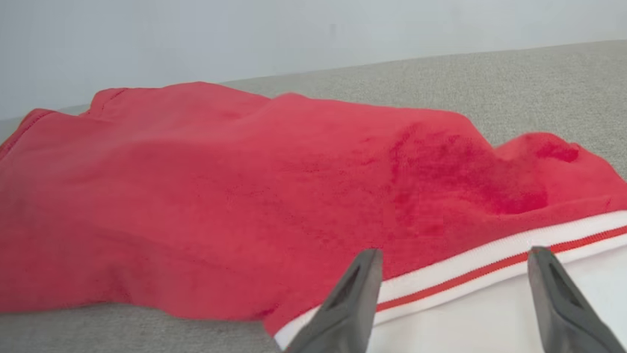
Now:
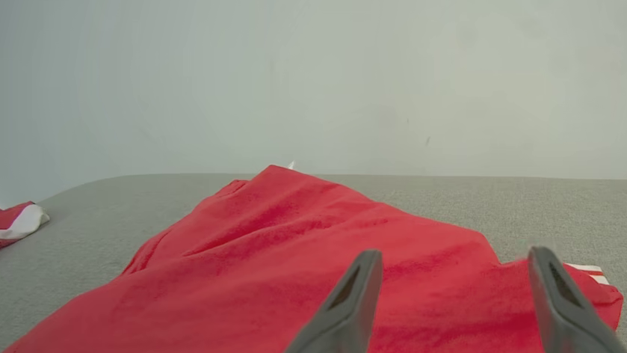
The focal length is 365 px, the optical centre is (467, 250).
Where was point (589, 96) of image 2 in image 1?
out of view
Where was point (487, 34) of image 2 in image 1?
out of view
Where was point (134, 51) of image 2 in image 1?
out of view
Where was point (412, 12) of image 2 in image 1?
out of view
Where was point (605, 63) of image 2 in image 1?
out of view
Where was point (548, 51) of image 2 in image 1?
out of view
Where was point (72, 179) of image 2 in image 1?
out of view
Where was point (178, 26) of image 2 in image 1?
out of view
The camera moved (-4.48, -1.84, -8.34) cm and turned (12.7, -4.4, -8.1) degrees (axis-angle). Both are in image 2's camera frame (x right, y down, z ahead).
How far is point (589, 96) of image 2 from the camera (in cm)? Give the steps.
In image 1: out of view, so can't triangulate
Depth ~ 61.3 cm
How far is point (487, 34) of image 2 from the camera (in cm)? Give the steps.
In image 1: out of view, so can't triangulate
Depth ~ 58.0 cm
